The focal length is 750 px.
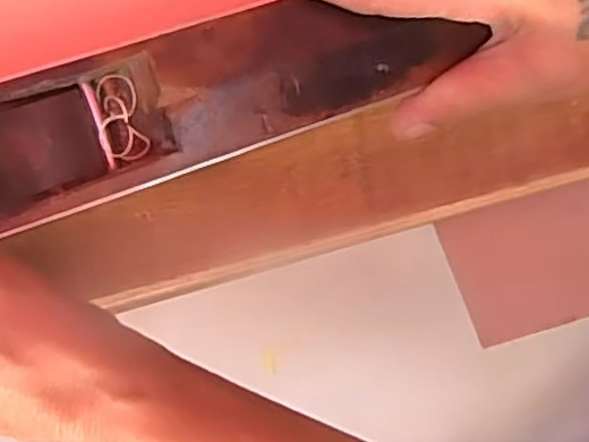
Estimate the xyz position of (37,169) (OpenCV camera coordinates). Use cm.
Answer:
(-8.8, -1.8, 25.0)

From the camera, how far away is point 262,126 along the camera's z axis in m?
0.27

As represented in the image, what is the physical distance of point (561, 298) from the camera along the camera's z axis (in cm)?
38.1

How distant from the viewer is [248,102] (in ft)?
0.85

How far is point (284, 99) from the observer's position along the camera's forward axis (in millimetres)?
265

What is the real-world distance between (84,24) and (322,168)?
0.12 m

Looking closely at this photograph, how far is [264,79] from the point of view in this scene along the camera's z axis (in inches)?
10.24

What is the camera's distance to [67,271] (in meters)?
0.32

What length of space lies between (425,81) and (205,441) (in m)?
0.15

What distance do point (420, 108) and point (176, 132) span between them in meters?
0.09

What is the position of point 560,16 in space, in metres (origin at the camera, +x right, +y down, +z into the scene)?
(0.085, -0.067, 0.249)

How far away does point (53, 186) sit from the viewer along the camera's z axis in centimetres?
25.3

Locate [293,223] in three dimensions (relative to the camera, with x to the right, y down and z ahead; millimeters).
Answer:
(-1, 1, 337)

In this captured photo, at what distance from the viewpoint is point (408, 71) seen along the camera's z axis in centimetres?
28.1

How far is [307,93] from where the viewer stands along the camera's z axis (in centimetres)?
26.7
